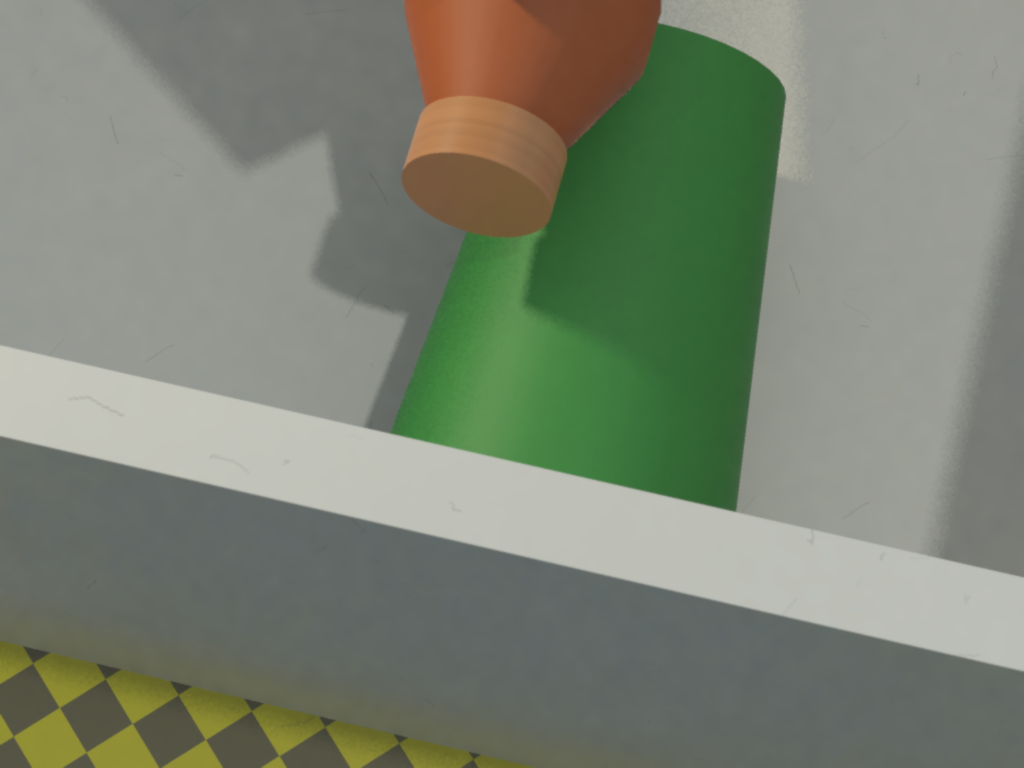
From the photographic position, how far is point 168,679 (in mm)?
703

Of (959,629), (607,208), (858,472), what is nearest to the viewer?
(959,629)

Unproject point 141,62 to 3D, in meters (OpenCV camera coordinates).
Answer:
(-0.085, -0.074, 0.740)

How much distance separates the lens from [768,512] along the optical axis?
705 mm

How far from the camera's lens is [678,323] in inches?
25.49

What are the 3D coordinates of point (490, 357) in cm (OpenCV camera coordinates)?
(-0.4, -0.5, 64.5)

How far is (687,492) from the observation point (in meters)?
0.642

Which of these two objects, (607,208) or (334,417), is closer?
(607,208)

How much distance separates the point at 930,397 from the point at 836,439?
0.075 feet

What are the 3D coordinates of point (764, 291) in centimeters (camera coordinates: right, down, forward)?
(5.6, -2.1, 71.9)

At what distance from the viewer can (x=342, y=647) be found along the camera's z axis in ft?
1.984

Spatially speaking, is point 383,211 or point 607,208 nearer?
point 607,208

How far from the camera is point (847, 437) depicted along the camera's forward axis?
2.326 feet

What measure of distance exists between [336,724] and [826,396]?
0.424ft

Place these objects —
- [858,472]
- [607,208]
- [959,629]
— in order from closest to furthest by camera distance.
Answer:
[959,629]
[607,208]
[858,472]

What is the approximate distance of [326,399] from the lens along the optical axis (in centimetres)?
71.6

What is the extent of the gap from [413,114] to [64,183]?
0.081m

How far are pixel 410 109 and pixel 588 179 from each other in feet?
0.297

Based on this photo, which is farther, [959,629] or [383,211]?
[383,211]

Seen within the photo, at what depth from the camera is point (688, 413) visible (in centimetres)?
64.5

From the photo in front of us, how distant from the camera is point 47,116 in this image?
737 millimetres

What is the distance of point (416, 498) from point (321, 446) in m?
0.017

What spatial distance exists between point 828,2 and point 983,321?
0.271 feet
